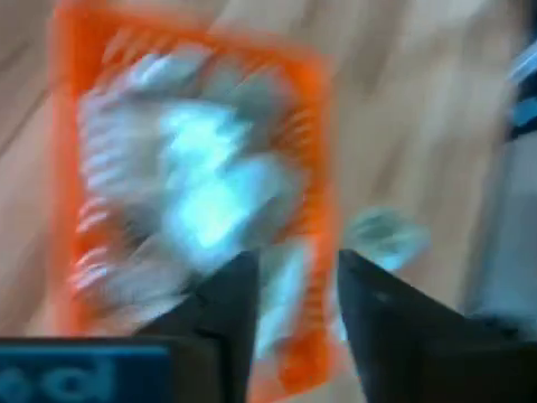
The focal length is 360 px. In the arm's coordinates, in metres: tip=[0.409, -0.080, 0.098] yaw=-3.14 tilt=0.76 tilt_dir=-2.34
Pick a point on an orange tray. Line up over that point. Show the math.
Orange tray: pixel (104, 35)
Going straight down, the gripper lands at: (188, 267)
Gap right in the picture ≈ -0.050 m
Gap up in the picture ≈ 0.112 m
Picture right, in the arm's axes = (cos(yaw), sin(yaw)) = (cos(-3.14), sin(-3.14)) = (-1.000, -0.002)
Picture up, in the arm's axes = (-sin(yaw), cos(yaw)) = (0.002, -1.000)
Move = gap right · picture right + gap up · picture up = -0.050 · (-1.000, -0.002) + 0.112 · (0.002, -1.000) = (0.050, -0.112) m
Target = tip + move = (0.409, -0.080) + (0.050, -0.112) = (0.459, -0.192) m
Length of the move = √(0.050² + (-0.112)²) = 0.123 m
Lined up already (within 0.02 m)? 0.123 ≥ 0.02, so no
